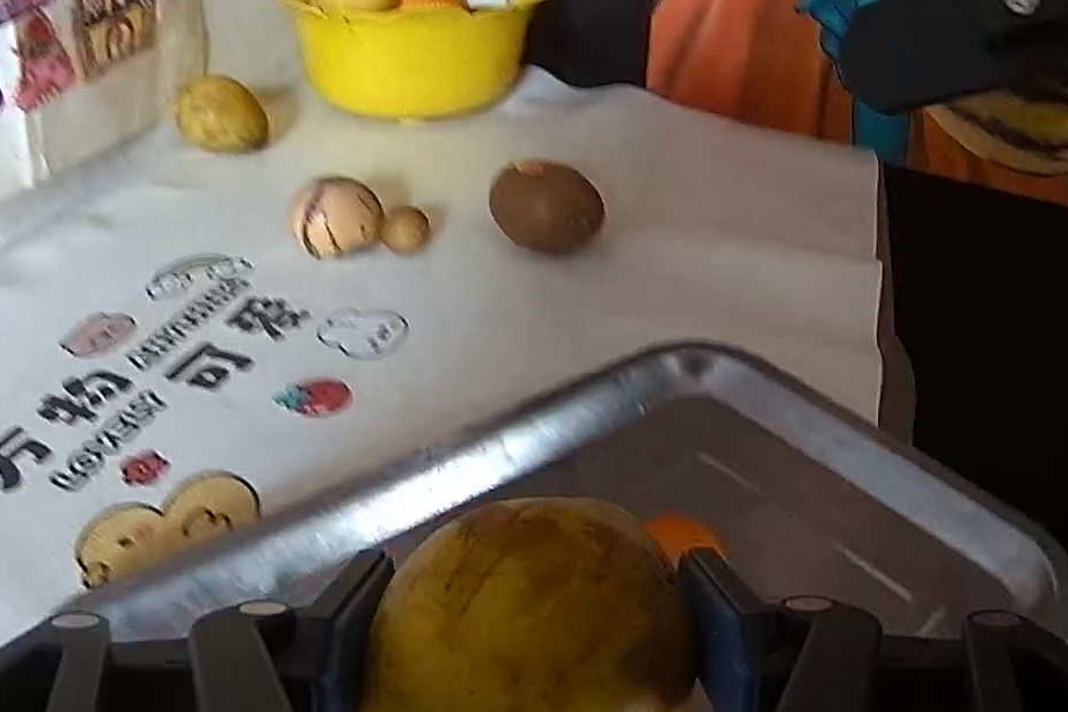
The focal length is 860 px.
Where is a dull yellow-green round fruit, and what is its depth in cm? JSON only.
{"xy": [528, 658], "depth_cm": 10.7}
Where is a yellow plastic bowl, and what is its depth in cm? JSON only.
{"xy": [425, 61], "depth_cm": 59.5}
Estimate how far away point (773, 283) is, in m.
0.46
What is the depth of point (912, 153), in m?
0.89
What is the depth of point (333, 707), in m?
0.10
